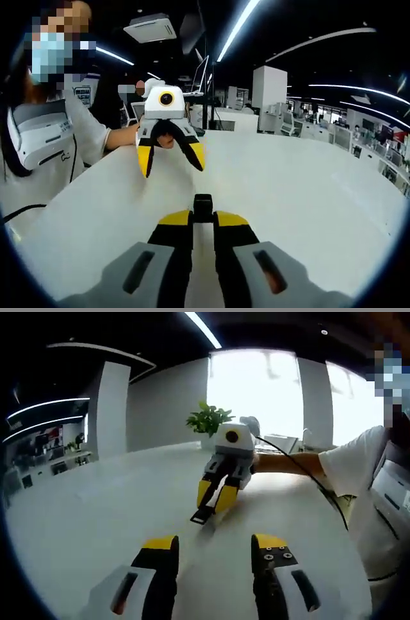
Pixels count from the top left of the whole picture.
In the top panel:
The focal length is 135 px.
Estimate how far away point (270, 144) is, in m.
0.480
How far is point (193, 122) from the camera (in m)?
1.962
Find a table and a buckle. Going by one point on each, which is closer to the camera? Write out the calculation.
Table: pixel (308, 192), depth ≈ 19.1 cm
Buckle: pixel (202, 204), depth ≈ 13.5 cm
Depths: 13.5 < 19.1
Answer: buckle
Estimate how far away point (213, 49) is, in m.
3.380
